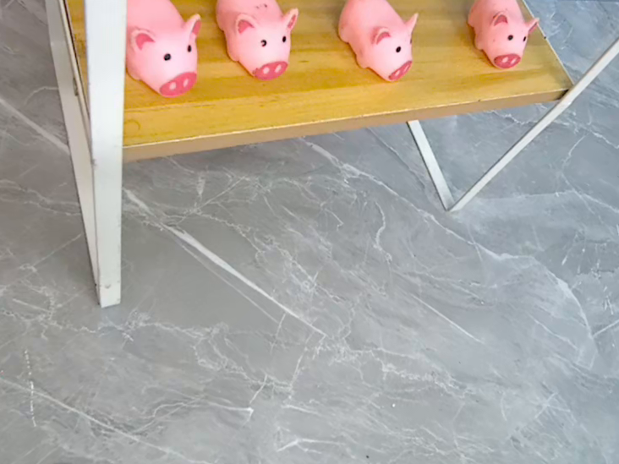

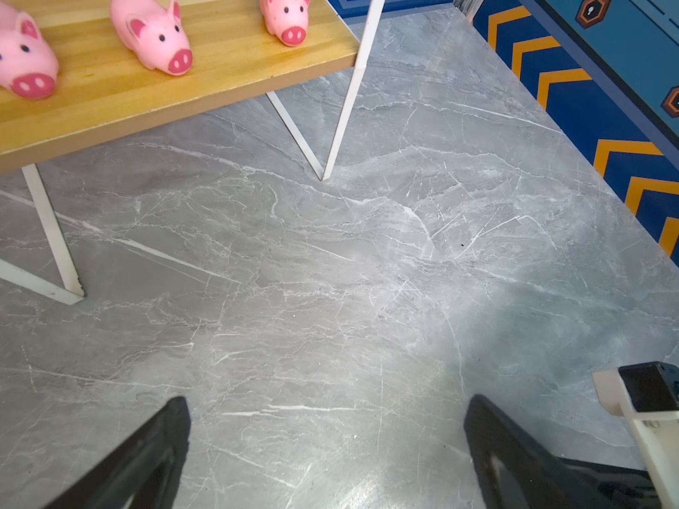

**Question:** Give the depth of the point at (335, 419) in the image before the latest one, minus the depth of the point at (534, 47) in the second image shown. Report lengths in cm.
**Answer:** -18.0

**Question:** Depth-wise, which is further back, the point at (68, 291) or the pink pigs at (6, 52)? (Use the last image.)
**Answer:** point at (68, 291)

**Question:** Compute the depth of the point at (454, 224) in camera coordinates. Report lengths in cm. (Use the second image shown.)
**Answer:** 39.5

